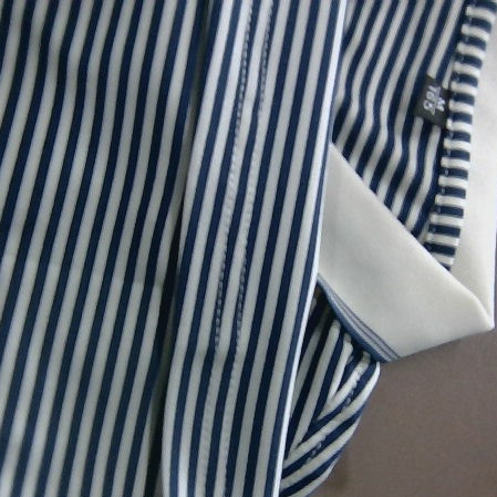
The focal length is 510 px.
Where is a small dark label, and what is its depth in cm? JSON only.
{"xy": [432, 105], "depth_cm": 17.3}
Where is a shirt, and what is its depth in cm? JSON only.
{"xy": [161, 235], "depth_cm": 15.2}
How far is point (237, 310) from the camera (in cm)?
15.3
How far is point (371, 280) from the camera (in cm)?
16.6
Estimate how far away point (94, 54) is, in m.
0.148
